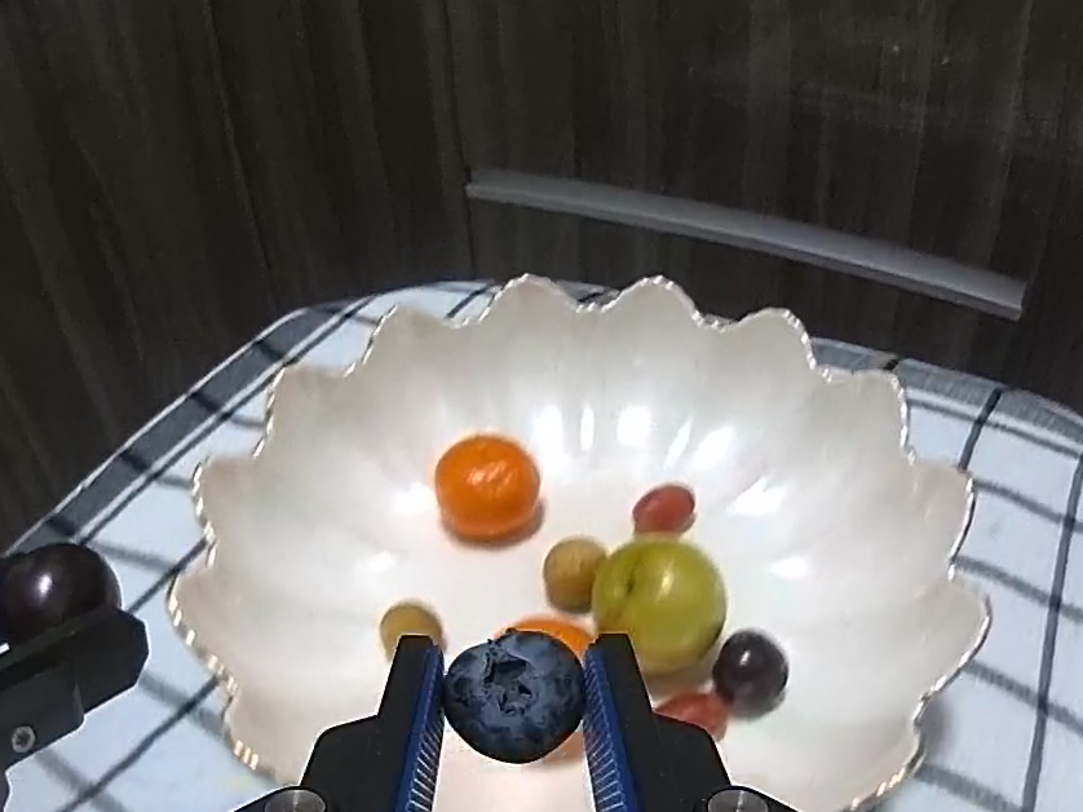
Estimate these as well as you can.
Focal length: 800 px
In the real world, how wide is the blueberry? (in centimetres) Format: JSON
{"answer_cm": 2.1}

